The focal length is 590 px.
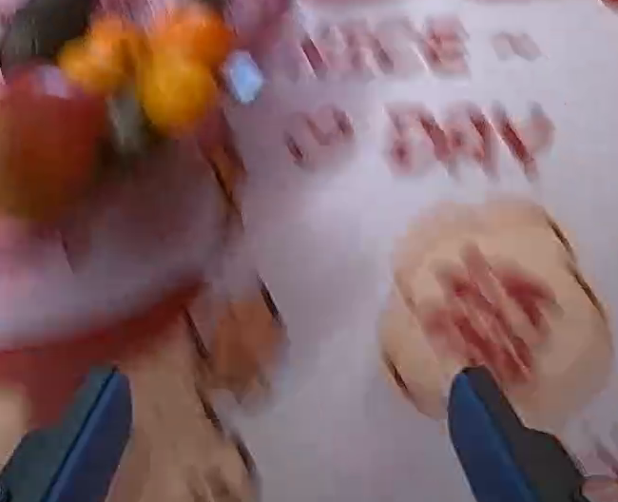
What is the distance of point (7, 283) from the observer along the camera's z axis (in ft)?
0.93

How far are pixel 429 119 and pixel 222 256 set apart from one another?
0.358 ft

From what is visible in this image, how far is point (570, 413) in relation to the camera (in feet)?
0.59

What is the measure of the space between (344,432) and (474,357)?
5.4 cm

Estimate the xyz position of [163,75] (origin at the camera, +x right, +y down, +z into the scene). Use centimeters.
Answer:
(-5.9, -7.1, 22.5)

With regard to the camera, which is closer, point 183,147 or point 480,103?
point 480,103

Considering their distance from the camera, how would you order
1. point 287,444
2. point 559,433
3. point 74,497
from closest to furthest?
point 74,497 < point 559,433 < point 287,444

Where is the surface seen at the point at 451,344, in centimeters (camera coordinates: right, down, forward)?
(5.2, 3.4, 20.5)

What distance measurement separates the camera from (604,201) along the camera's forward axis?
210 millimetres

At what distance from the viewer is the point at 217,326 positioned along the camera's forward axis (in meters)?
0.24

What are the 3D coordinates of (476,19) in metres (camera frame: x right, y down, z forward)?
(0.086, -0.116, 0.269)

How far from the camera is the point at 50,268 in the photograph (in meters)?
0.28

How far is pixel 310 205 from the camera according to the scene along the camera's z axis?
0.816ft

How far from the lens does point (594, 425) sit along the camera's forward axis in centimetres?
17.6

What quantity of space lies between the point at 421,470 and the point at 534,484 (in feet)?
0.39

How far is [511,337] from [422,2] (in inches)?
7.28

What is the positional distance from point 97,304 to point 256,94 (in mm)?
131

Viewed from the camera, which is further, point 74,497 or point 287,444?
point 287,444

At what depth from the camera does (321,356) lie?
218 mm

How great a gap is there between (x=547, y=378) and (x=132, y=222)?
19.8 cm

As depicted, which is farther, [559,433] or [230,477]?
[230,477]

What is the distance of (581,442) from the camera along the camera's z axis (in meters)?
0.18

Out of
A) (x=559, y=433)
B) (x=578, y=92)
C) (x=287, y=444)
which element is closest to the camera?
(x=559, y=433)
